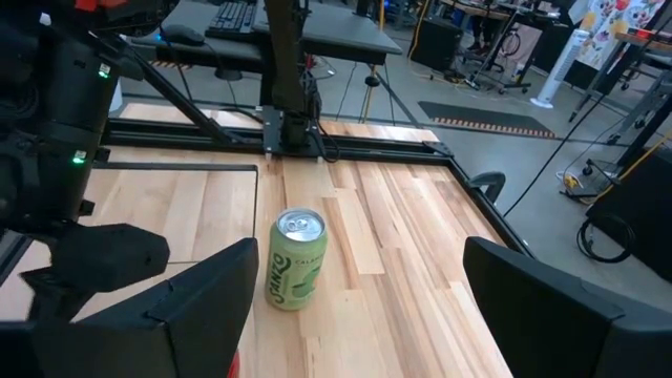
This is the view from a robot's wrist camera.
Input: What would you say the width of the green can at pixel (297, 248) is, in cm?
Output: About 5.9 cm.
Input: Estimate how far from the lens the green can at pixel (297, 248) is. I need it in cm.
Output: About 36.0 cm.
